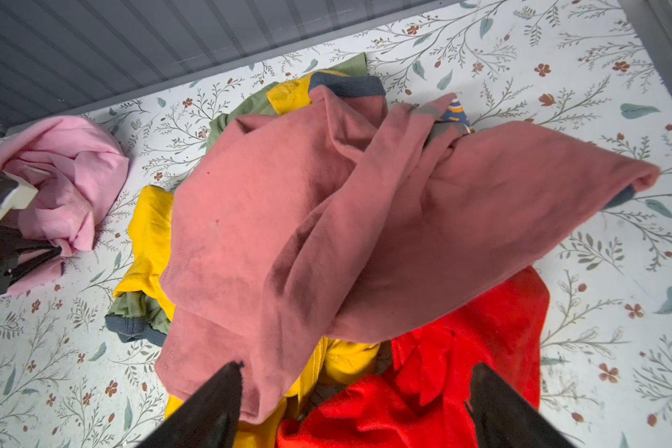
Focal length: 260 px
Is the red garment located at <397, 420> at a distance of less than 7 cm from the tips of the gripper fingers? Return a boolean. False
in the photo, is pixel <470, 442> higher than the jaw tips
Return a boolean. False
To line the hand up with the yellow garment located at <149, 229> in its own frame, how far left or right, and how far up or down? Left 24.0 cm and down 5.4 cm
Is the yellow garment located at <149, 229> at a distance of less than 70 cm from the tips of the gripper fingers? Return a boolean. True
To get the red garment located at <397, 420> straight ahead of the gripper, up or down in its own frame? Down
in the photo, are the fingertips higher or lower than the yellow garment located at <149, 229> Lower
